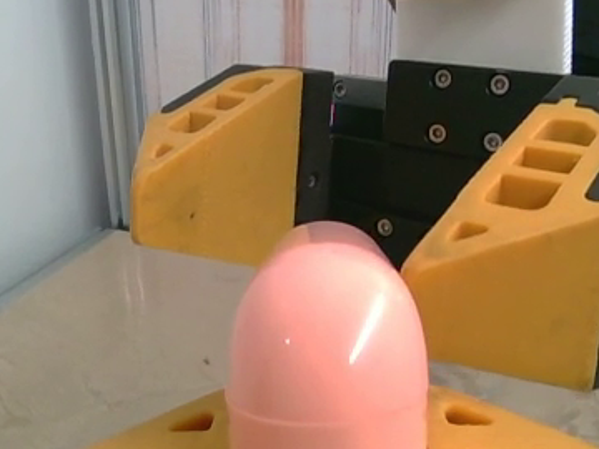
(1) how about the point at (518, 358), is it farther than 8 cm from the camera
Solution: yes
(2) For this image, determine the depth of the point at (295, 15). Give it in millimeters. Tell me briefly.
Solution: Along the camera's viewing axis, the point at (295, 15) is 770 mm out.
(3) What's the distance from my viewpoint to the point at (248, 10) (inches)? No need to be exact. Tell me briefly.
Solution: Measured from the camera, the point at (248, 10) is 31 in away.
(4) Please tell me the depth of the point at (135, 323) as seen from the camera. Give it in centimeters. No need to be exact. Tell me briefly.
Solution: The estimated depth of the point at (135, 323) from the camera is 69 cm.
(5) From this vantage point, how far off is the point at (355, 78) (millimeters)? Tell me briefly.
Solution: The camera is separated from the point at (355, 78) by 202 mm.
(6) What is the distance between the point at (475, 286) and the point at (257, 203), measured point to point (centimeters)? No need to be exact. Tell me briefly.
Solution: From the point at (475, 286) to the point at (257, 203) it is 8 cm.
